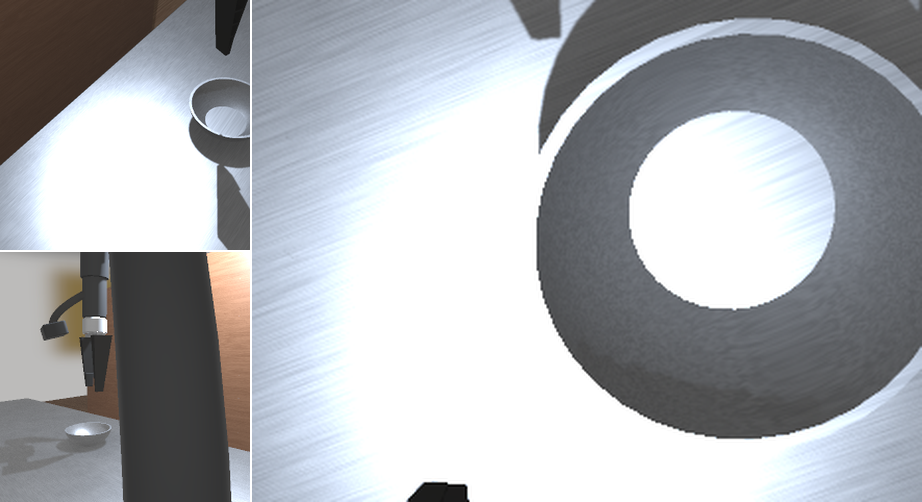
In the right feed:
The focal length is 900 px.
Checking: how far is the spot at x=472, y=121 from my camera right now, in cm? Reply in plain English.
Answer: Relative to the camera, the spot at x=472, y=121 sits at a depth of 21.4 centimeters.
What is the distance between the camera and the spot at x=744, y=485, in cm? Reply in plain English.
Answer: From the lens, the spot at x=744, y=485 is about 24.2 centimeters away.
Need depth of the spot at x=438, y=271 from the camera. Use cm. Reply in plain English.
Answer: Relative to the camera, the spot at x=438, y=271 sits at a depth of 22.7 centimeters.
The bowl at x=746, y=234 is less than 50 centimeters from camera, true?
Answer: yes
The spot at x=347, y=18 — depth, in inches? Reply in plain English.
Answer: From where the picture was taken, the spot at x=347, y=18 is about 8.2 inches away.
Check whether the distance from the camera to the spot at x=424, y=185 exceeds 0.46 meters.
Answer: no
